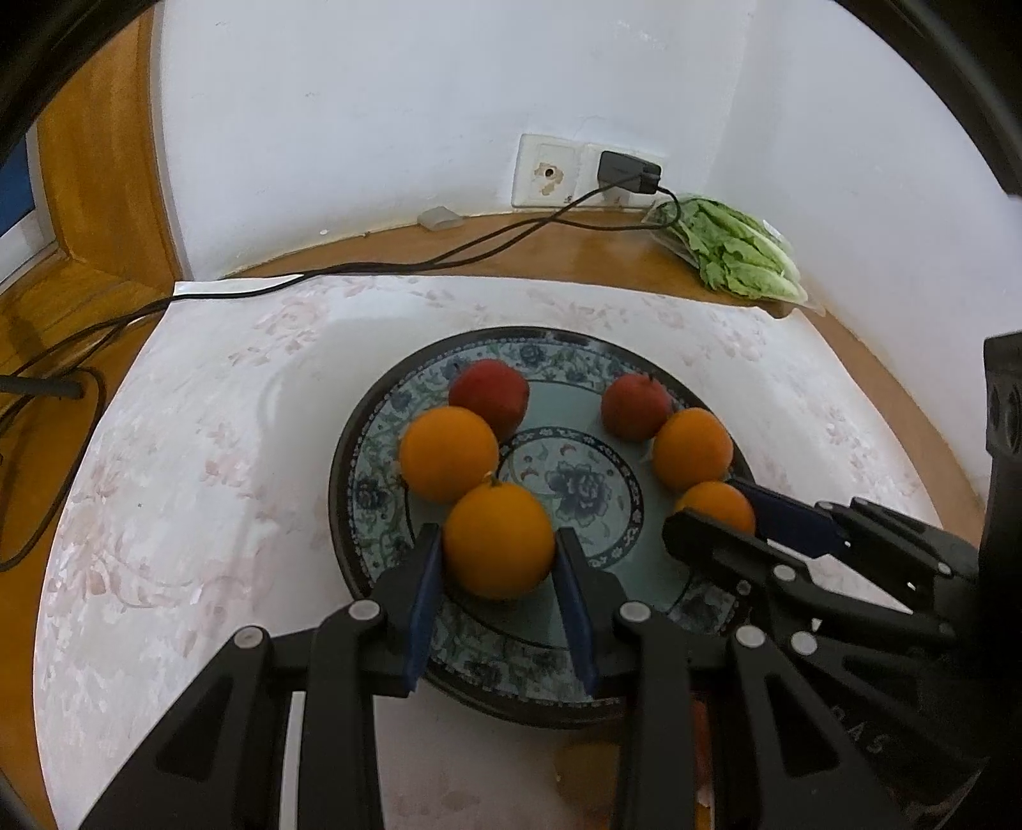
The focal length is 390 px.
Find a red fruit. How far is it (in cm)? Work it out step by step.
Location: (487, 387)
Endpoints: (462, 372), (523, 417)
Apparent size = sqrt((523 - 462)**2 + (417 - 372)**2) = 76 px
Physical size ~ 2.9 cm
Depth = focal length * physical size / apparent size = 390 * 2.9 / 76 = 14.9 cm
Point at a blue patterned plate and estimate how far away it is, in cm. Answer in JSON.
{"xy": [502, 658], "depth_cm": 10.5}
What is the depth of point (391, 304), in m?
0.235
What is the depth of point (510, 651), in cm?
10.8
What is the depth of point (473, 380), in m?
0.145
